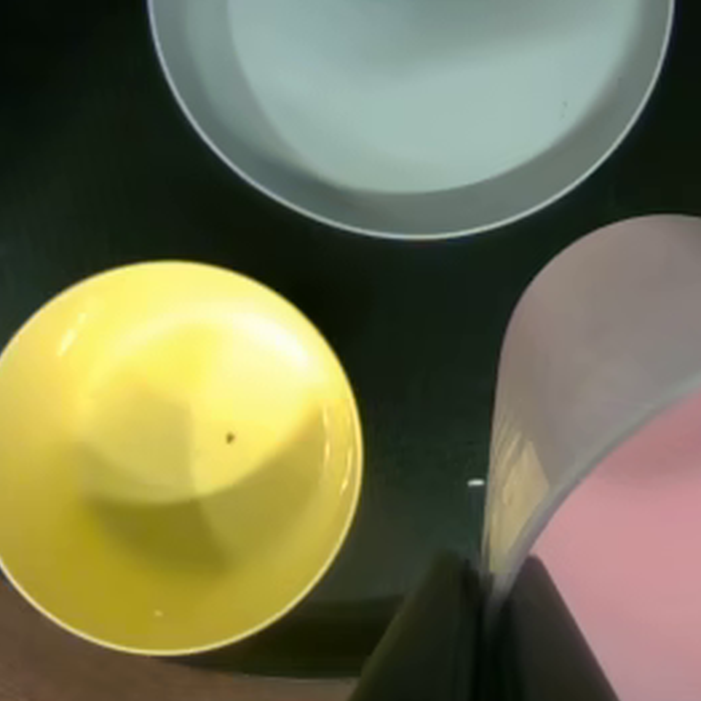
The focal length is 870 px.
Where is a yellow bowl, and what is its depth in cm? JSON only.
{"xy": [164, 429], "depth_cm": 30.9}
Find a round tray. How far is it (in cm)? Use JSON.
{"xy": [12, 172], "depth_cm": 31.9}
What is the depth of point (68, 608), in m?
0.26
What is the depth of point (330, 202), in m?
0.32
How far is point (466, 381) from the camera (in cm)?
32.0
